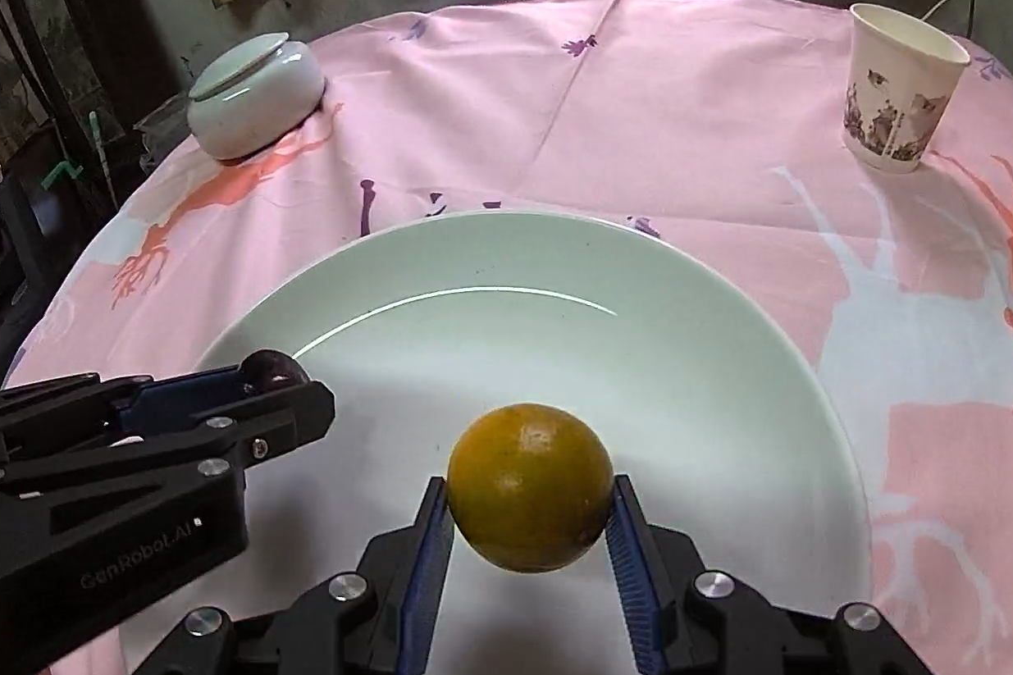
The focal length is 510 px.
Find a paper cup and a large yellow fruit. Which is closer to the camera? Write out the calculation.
Paper cup: at (905, 70), depth ≈ 16.5 cm
Large yellow fruit: at (527, 470), depth ≈ 10.0 cm
Compare the depths: 10.0 < 16.5
Closer: large yellow fruit
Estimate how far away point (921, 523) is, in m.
0.126
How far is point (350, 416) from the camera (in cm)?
18.9
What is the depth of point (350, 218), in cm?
27.0
